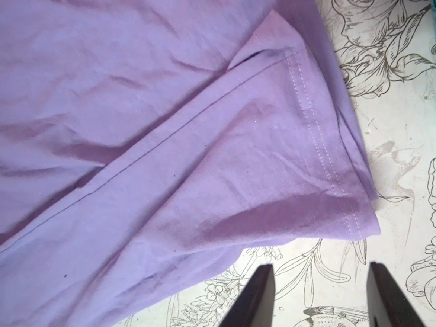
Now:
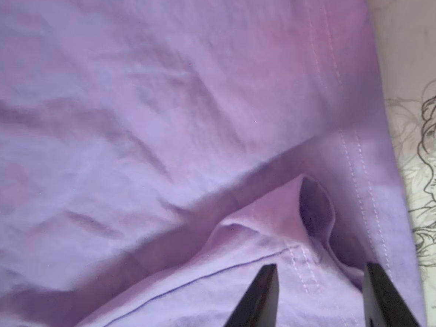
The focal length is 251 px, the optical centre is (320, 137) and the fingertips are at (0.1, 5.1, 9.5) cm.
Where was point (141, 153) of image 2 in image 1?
[159, 20]
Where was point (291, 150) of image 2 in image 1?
[249, 2]
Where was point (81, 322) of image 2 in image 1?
[125, 153]
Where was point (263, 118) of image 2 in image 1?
out of view
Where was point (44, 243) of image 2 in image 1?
[94, 101]
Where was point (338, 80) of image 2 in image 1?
out of view
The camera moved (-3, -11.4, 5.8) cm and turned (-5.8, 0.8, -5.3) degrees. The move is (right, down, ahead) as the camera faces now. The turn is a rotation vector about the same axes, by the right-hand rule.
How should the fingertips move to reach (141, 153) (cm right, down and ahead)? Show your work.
Same point in image 1: (159, 20)
Lens distortion: small, but non-square pixels can throw off triangulation
Depth ≈ 11.5 cm
Right of the camera = (x − centre x) × depth ÷ focal length = (141 − 320) × 11.5 ÷ 251 = -8.2 cm
Down from the camera = (y − centre y) × depth ÷ focal length = (153 − 137) × 11.5 ÷ 251 = 0.7 cm
From the fingertips = (right, down, depth) − fingertips = (-8.2, 0.7, 11.5) − (0.1, 5.1, 9.5) = (-8.3, -4.4, 2.0) cm
If I closed now, would that point be between the fingertips? no
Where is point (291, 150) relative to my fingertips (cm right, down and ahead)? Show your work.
Same point in image 1: (249, 2)
Lens distortion: small, but non-square pixels can throw off triangulation
Depth ≈ 11.6 cm
Right of the camera = (x − centre x) × depth ÷ focal length = (291 − 320) × 11.6 ÷ 251 = -1.3 cm
Down from the camera = (y − centre y) × depth ÷ focal length = (150 − 137) × 11.6 ÷ 251 = 0.6 cm
From the fingertips = (right, down, depth) − fingertips = (-1.3, 0.6, 11.6) − (0.1, 5.1, 9.5) = (-1.4, -4.5, 2.1) cm
If I closed now, would that point be between the fingertips? no
